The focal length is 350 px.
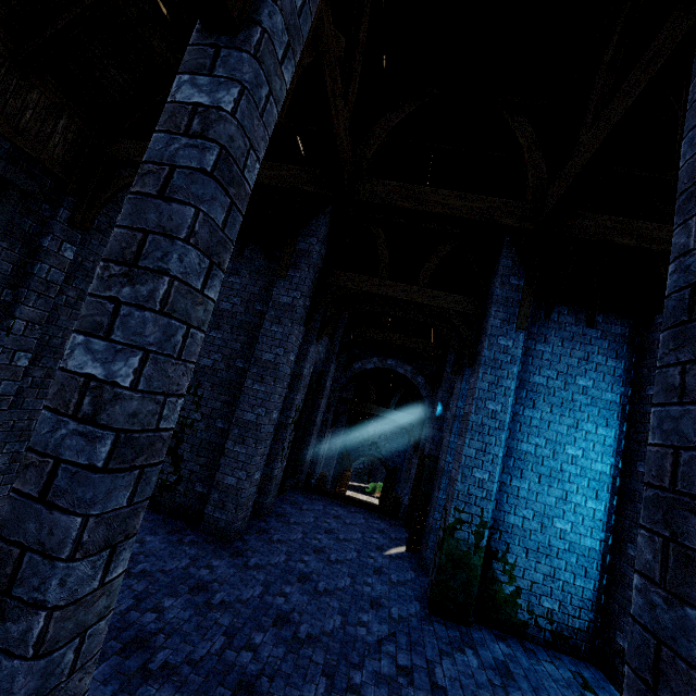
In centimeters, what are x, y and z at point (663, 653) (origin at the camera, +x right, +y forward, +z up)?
(131, 144, -126)

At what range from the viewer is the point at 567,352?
798cm

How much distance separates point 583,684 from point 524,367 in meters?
5.81

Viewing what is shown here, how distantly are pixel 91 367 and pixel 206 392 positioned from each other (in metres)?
7.48

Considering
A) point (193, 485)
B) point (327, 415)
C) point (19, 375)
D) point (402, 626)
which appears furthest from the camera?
point (327, 415)

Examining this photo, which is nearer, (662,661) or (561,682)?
(662,661)

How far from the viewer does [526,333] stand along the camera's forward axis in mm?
8164

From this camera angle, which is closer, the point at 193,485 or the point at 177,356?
the point at 177,356

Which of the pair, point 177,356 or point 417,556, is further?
point 417,556

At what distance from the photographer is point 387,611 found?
671 centimetres

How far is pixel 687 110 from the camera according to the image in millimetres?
2121

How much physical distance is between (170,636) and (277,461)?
525cm

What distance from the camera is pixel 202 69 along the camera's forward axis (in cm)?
205

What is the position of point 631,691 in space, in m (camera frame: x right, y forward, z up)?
(1.26, 1.55, -1.53)

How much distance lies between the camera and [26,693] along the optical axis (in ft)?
5.01

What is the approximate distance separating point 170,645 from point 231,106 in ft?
20.0

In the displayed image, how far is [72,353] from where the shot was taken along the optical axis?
1782mm

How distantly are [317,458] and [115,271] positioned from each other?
50.9 feet

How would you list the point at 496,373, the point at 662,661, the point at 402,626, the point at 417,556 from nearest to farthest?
the point at 662,661 → the point at 402,626 → the point at 496,373 → the point at 417,556

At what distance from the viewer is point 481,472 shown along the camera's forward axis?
743 cm

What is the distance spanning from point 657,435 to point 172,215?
2.75m

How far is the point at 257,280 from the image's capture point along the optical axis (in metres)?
9.24

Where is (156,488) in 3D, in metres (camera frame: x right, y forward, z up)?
(-4.67, 8.46, -3.42)
